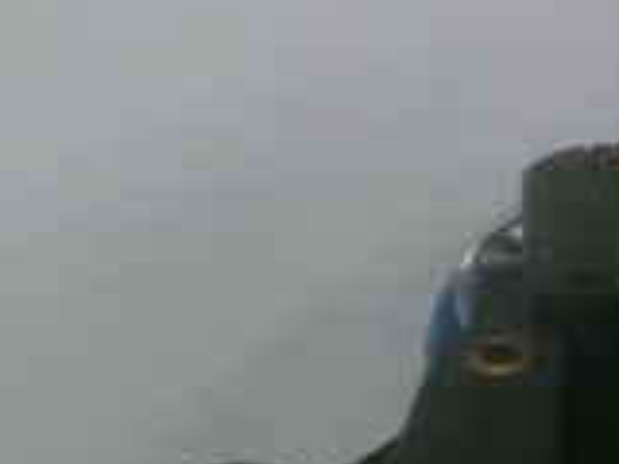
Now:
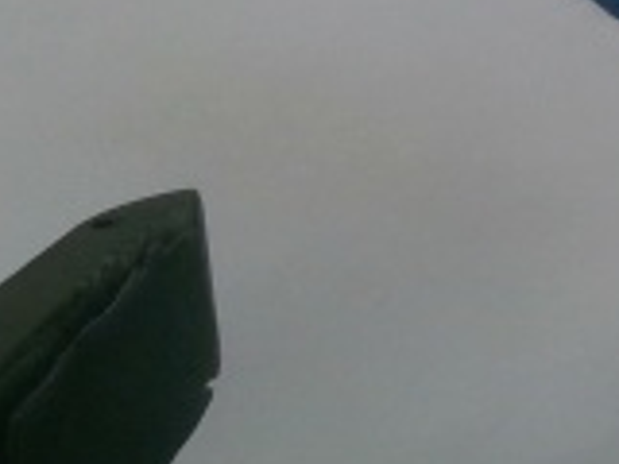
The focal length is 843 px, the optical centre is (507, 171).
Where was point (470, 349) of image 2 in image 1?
out of view
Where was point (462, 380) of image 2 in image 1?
out of view
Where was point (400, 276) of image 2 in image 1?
out of view
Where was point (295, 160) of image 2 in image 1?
out of view
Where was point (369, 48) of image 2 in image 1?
out of view
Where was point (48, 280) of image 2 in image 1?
on the gripper
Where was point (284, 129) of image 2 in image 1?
out of view
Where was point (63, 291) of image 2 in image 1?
on the gripper
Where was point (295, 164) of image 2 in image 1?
out of view
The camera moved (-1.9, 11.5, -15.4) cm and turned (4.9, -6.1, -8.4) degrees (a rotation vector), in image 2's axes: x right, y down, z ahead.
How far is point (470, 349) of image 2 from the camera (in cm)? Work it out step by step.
Same point in image 1: out of view, so can't triangulate
Depth by eye ≈ 17.3 cm
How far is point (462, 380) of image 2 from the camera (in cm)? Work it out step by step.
Same point in image 1: out of view, so can't triangulate
Depth by eye ≈ 16.8 cm
